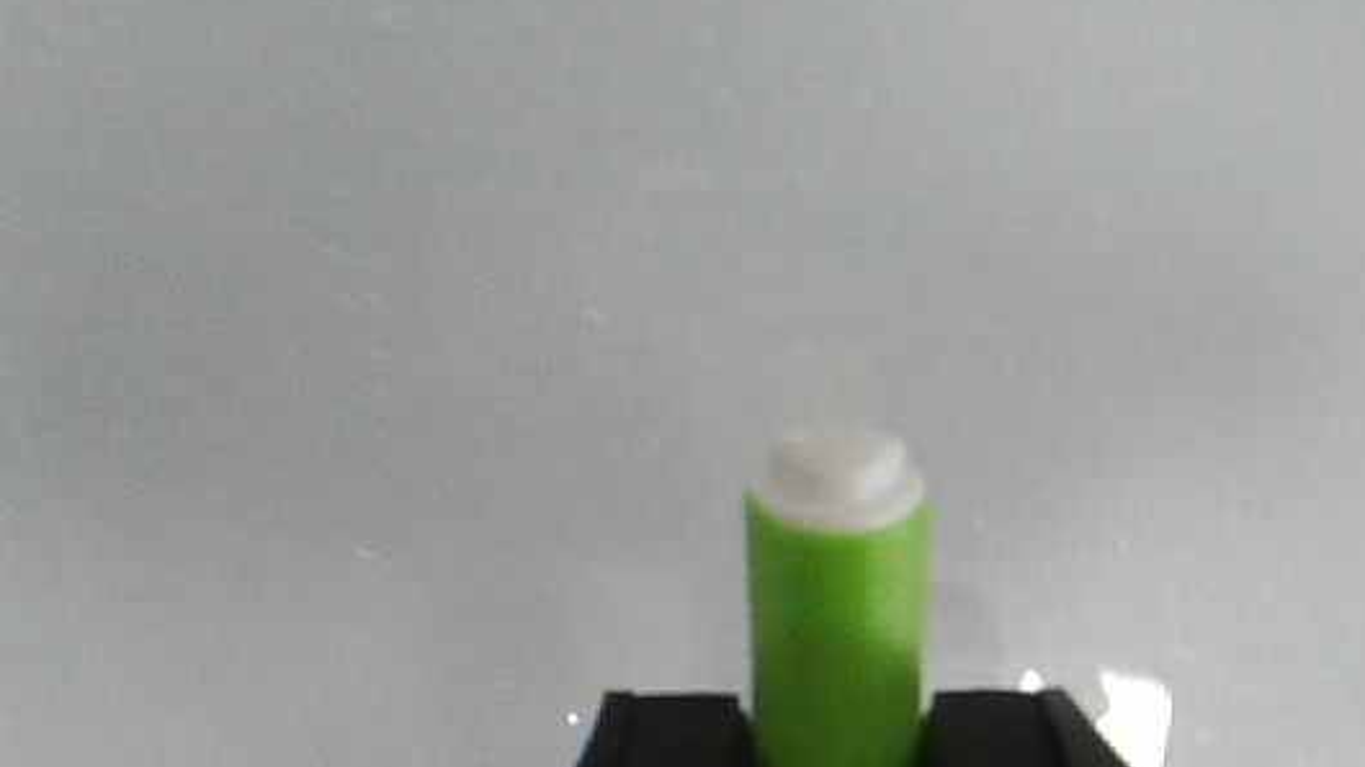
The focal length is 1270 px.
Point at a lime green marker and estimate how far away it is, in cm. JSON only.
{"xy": [838, 634], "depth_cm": 9.8}
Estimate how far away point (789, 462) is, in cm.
10.1
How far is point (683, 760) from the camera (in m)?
0.100
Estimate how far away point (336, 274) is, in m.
0.150
